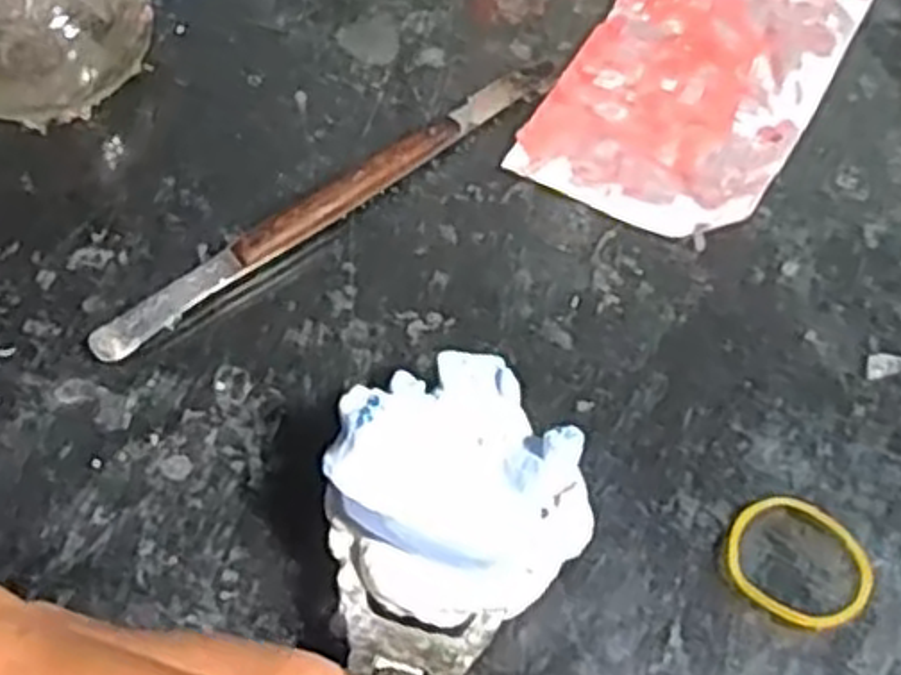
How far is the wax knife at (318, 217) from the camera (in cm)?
33.9
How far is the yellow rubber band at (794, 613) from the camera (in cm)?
27.0
